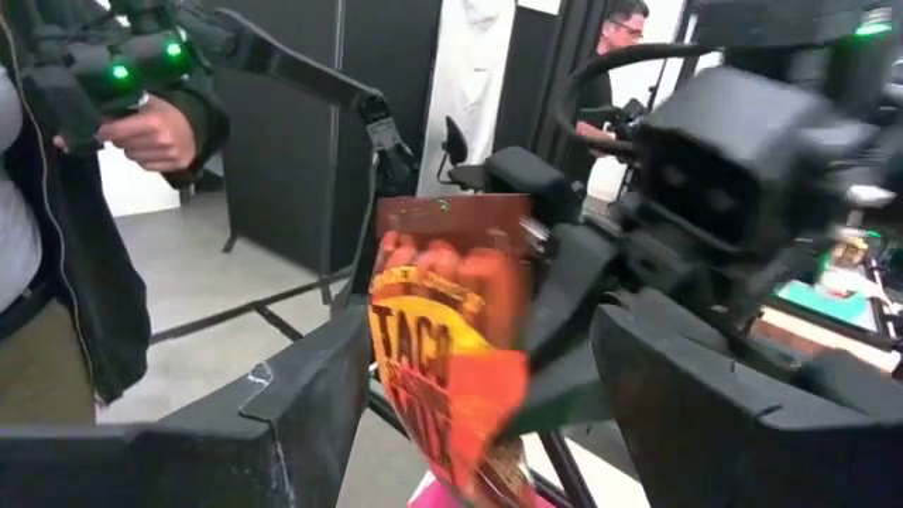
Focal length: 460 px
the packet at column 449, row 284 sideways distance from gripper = 1 centimeter left
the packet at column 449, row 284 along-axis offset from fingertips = 1 centimeter
